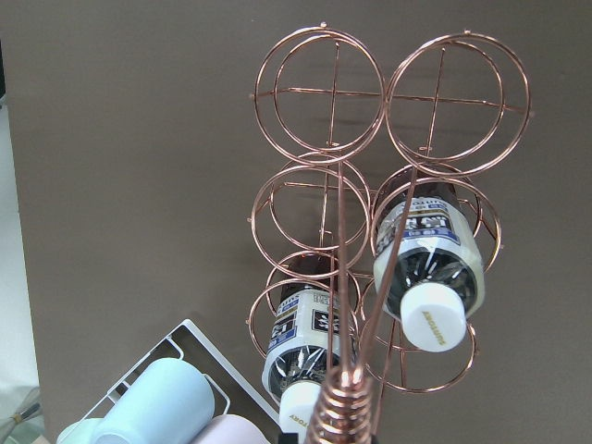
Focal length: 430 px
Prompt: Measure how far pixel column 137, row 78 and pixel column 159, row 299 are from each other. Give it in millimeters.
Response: about 240 mm

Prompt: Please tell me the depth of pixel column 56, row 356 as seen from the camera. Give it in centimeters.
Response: about 51.2 cm

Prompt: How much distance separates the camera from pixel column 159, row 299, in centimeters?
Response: about 48.4 cm

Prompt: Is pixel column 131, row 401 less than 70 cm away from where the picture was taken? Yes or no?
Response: yes

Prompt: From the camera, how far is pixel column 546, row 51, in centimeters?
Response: about 39.6 cm

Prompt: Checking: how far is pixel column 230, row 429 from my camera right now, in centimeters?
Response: about 39.3 cm

